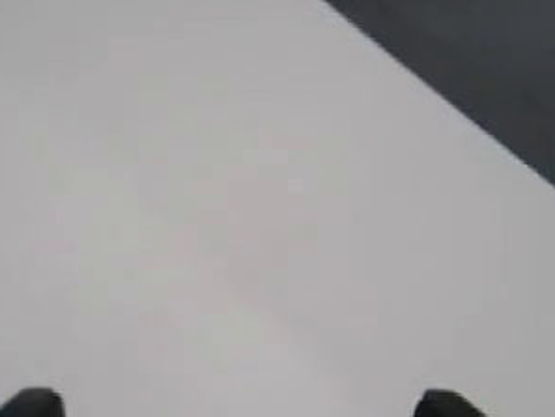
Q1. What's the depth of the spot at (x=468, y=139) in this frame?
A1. The distance from the camera to the spot at (x=468, y=139) is 63.9 centimeters.

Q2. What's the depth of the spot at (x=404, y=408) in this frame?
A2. The distance from the camera to the spot at (x=404, y=408) is 48.8 centimeters.

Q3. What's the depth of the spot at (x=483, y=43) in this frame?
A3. The distance from the camera to the spot at (x=483, y=43) is 93.6 centimeters.

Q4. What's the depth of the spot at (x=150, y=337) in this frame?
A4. The distance from the camera to the spot at (x=150, y=337) is 47.9 centimeters.

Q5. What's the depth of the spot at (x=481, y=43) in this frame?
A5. The distance from the camera to the spot at (x=481, y=43) is 93.7 centimeters.

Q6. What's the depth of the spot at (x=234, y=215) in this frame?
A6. The distance from the camera to the spot at (x=234, y=215) is 54.7 centimeters.

